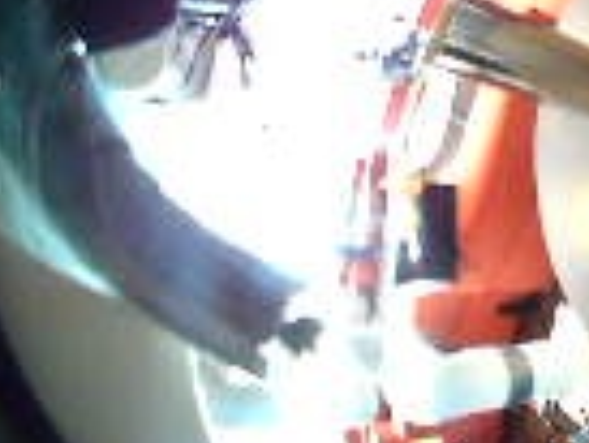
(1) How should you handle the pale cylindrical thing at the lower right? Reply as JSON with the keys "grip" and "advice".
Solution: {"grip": "gentle, around its sides", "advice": "Approach slowly, as glare hides some of its edges, and check it is free before lifting."}
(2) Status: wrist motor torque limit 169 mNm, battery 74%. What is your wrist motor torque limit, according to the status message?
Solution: 169 mNm
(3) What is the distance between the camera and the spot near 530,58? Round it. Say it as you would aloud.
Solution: twenty-six centimetres
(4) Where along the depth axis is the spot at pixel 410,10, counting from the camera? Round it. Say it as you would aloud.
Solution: three hundred ninety centimetres
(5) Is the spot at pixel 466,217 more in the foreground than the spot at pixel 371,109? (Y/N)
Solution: Y
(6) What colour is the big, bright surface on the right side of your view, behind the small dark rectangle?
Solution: Orange-red
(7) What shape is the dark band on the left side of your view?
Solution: It is a long, curved arc that sweeps down towards the bottom middle.
